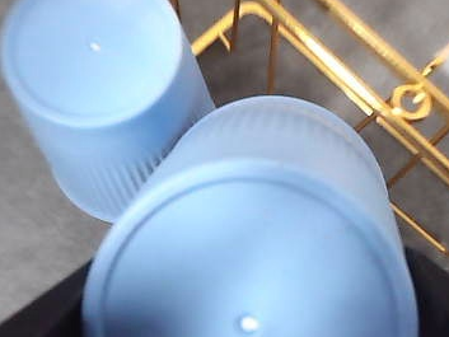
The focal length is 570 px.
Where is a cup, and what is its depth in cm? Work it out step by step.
Pixel: (103, 76)
Edges: (28, 125), (187, 42)
Span in the image = sqrt((187 - 28)^2 + (125 - 42)^2) = 179 px
Physical span: about 5.8 cm
Distance = focal length * physical span / span in the image = 570 * 5.8 / 179 = 18.5 cm
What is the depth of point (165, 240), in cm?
9.4
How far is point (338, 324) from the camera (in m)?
0.094
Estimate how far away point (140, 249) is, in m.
0.094
